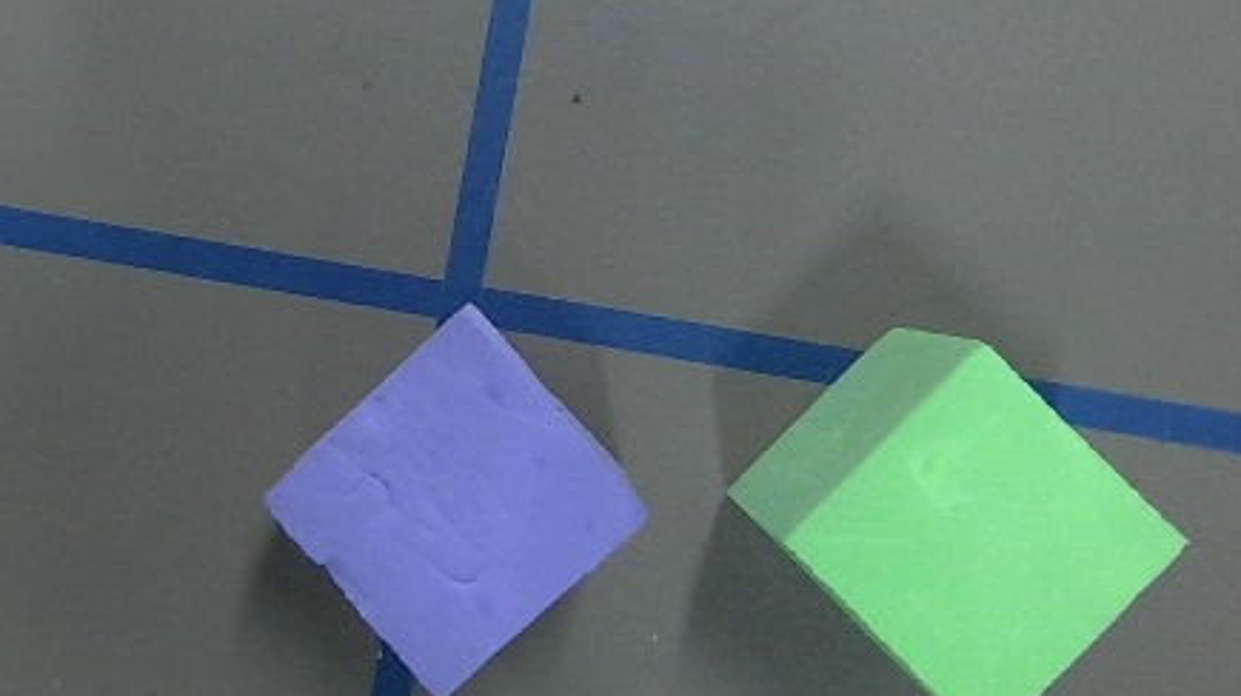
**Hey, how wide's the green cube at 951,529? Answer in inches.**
3.2 in

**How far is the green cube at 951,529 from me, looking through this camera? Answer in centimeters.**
27.4 cm

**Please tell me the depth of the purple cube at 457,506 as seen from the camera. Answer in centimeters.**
28.1 cm

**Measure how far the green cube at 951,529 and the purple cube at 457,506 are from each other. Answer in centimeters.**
10.3 cm

